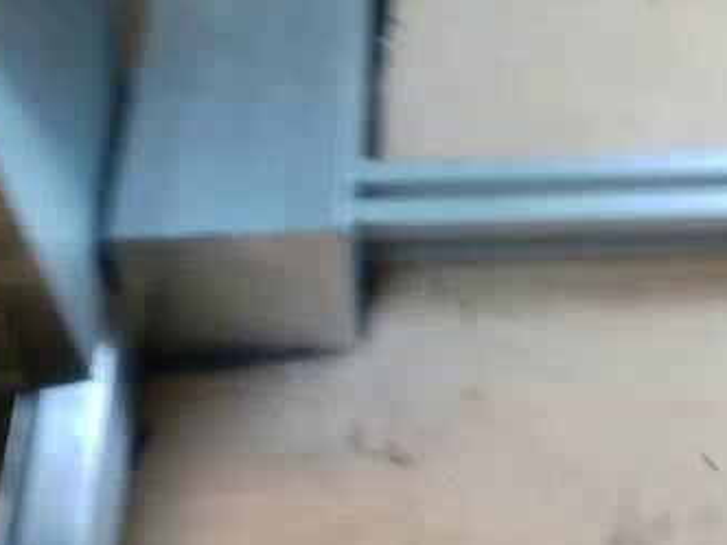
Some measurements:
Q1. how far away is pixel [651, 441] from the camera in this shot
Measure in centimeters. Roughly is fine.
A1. 46cm

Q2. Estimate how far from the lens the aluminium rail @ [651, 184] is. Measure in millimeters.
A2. 488mm

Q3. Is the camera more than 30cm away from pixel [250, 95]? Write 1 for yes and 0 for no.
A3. 1

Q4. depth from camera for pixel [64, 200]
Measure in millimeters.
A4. 405mm

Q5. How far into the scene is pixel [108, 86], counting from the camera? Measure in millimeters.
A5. 459mm

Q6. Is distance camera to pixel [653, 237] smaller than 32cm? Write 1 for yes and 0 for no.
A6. 0

